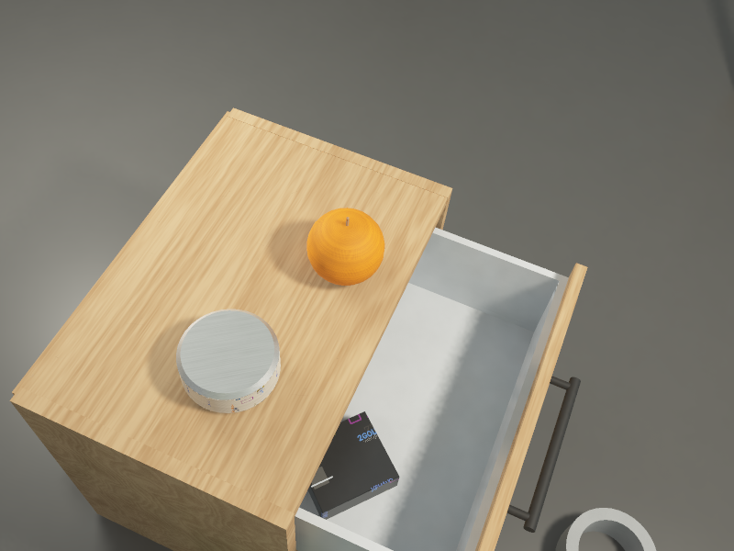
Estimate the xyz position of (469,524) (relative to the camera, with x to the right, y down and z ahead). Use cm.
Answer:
(9.3, 22.6, 70.1)

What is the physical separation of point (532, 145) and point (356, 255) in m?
0.69

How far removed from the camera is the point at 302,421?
647 millimetres

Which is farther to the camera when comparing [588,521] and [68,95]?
[68,95]

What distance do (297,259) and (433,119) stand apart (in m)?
0.63

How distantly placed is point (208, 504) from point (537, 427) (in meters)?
0.50

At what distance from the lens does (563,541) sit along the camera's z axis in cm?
88.5

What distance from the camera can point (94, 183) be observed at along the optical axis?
1175 mm

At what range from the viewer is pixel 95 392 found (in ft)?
2.13

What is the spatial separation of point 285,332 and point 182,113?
0.69 m

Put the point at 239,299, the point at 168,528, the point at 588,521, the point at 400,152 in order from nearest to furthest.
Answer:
the point at 239,299, the point at 168,528, the point at 588,521, the point at 400,152

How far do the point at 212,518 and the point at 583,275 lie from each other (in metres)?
0.42

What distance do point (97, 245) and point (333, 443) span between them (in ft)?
1.77

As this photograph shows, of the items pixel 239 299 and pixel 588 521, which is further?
pixel 588 521

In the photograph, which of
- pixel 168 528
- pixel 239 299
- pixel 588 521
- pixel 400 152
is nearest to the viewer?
pixel 239 299

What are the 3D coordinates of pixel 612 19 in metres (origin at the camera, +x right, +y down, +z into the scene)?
(0.466, -0.485, 1.468)

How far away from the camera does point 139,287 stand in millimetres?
709

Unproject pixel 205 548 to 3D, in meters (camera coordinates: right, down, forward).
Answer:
(-0.167, 0.281, 0.797)

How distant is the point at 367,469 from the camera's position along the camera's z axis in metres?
0.75

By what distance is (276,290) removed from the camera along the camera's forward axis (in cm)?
71.6

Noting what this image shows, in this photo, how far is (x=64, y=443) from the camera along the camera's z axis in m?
0.68

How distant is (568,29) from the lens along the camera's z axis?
144.3cm

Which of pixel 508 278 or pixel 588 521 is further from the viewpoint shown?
pixel 588 521
